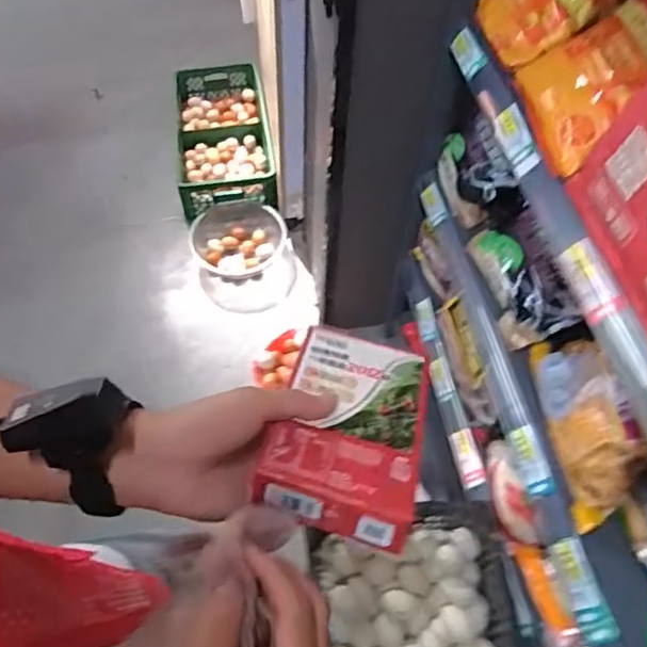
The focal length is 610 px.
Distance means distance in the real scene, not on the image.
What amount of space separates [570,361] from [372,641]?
563 mm

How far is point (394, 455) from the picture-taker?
16.45 inches

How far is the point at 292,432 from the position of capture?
0.418m

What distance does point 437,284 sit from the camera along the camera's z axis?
4.353 ft

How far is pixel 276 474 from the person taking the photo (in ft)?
1.289

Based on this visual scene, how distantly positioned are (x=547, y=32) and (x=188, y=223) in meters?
1.322

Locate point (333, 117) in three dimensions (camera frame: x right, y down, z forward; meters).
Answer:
(0.022, -0.555, 1.602)

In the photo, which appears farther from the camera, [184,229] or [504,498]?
[184,229]

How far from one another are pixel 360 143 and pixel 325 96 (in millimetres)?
162

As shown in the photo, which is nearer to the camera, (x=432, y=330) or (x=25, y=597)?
(x=25, y=597)

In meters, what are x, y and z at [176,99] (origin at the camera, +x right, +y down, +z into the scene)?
(-0.555, -0.846, 2.172)

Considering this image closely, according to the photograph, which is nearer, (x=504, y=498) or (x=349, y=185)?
(x=504, y=498)

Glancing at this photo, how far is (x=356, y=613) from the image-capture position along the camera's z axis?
3.633 feet

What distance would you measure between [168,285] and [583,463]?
1.330 m

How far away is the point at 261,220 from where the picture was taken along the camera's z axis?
185.6 centimetres

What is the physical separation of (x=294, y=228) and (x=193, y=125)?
23.50 inches

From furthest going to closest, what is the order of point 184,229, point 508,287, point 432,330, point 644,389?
point 184,229 > point 432,330 > point 508,287 > point 644,389

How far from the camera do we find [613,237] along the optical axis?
0.673 m

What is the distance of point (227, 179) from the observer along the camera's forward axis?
5.973 ft

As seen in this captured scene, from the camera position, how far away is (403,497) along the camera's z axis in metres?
0.394

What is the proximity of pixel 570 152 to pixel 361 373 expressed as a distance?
1.477 feet

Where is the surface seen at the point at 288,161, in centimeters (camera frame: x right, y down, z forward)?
(-10.4, -46.7, 170.7)

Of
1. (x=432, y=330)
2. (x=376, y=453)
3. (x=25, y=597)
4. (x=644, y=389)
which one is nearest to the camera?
(x=25, y=597)
